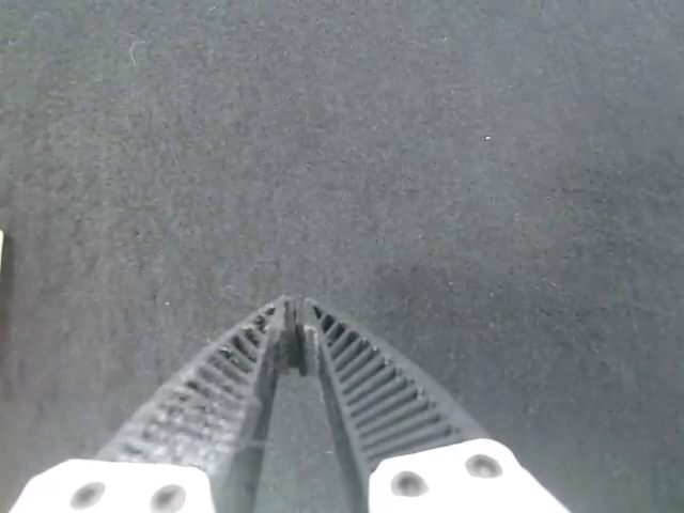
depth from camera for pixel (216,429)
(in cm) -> roughly 8.7 cm
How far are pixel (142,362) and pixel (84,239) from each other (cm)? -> roughly 5.1 cm
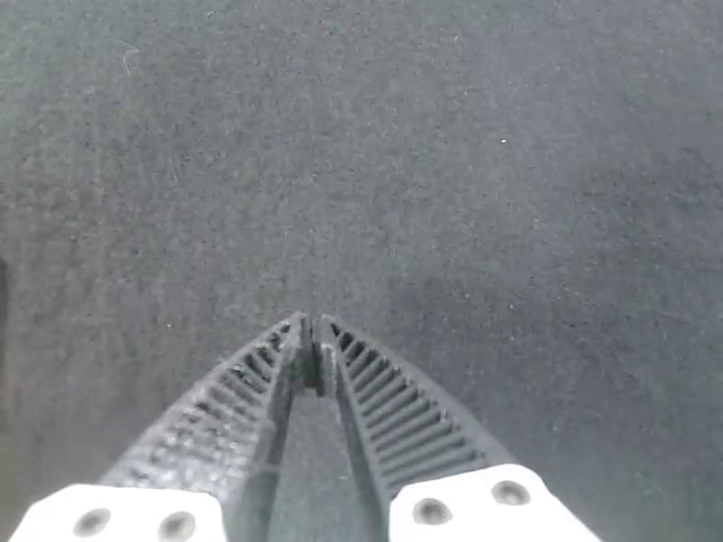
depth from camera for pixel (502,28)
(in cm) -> roughly 19.7 cm
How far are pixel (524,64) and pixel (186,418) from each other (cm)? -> roughly 17.1 cm
